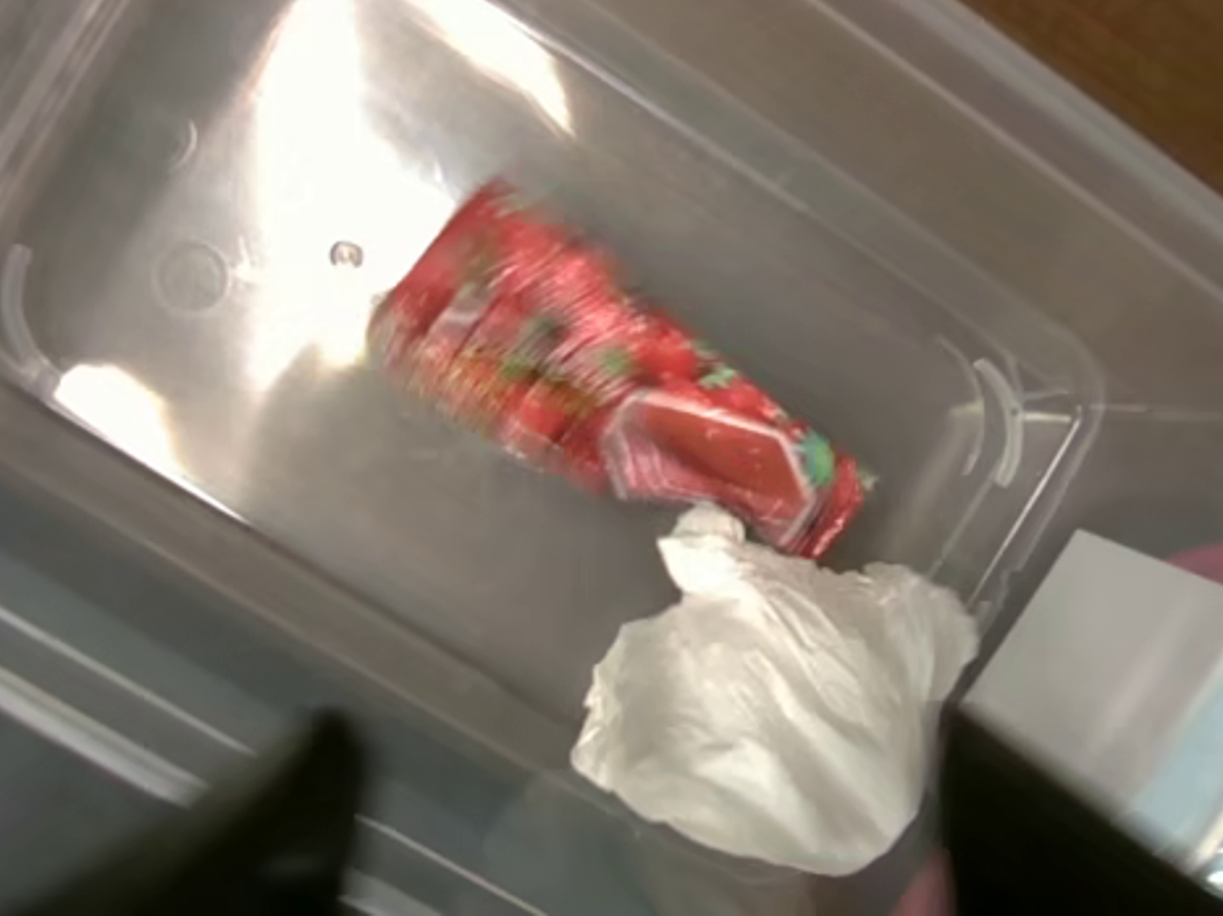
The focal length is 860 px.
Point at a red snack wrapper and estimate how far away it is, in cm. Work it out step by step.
Pixel: (594, 366)
Edges: (421, 257), (829, 549)
Size in the image = √((829 - 421)² + (549 - 257)²) = 502 px
Actual size ≈ 13.8 cm
Depth = focal length × actual size / size in the image = 860 × 13.8 / 502 = 23.6 cm
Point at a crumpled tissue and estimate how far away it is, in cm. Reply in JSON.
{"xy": [767, 694], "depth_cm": 20.3}
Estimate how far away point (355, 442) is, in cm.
24.6
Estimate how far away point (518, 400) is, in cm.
23.4
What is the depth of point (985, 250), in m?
0.235
